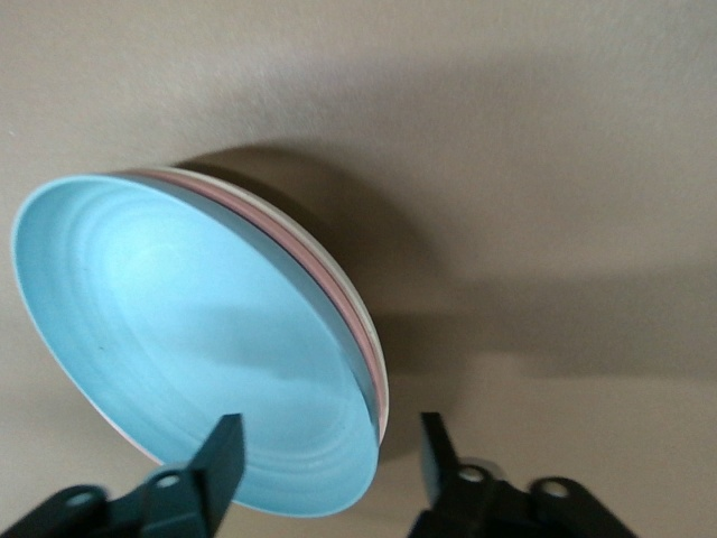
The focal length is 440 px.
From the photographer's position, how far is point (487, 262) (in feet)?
0.57

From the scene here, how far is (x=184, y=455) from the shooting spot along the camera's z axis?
0.765 ft

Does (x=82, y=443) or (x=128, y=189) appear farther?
(x=82, y=443)

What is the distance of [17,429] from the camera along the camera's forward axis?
350 mm

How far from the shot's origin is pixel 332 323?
0.15 meters

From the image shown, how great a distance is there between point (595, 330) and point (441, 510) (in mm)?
113

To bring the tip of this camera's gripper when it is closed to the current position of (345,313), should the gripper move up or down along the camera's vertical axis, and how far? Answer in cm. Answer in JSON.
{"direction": "up", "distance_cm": 4.4}

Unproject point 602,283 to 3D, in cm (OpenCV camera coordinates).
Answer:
(9.1, 0.5, 16.3)

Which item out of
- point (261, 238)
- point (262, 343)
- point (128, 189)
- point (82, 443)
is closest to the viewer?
point (261, 238)

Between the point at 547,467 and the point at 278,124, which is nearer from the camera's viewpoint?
the point at 278,124

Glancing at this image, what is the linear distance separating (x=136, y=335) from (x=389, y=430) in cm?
14.3

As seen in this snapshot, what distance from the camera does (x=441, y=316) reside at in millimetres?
192

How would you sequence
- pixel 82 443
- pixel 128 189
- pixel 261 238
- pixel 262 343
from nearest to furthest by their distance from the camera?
pixel 261 238, pixel 128 189, pixel 262 343, pixel 82 443

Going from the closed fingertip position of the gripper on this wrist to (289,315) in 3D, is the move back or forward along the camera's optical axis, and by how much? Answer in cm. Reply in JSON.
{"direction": "forward", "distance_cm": 2.7}

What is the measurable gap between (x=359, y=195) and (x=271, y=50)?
0.211 feet

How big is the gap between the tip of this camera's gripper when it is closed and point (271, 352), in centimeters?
5.6

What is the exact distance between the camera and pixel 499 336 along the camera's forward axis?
18.7 cm

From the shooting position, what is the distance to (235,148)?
7.36 inches

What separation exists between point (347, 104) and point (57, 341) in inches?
7.02

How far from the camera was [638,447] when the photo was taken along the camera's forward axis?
189mm

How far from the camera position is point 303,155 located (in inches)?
7.06

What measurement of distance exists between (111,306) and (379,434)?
14.7 centimetres

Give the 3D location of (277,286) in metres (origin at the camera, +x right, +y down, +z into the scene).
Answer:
(-0.036, 0.007, 0.186)

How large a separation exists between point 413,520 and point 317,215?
0.19 m

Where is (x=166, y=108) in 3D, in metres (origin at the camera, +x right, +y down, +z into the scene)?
(-0.086, -0.072, 0.189)

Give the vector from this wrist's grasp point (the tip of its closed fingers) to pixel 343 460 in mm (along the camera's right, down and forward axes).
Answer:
(2, 32, 45)

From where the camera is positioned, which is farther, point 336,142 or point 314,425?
point 314,425
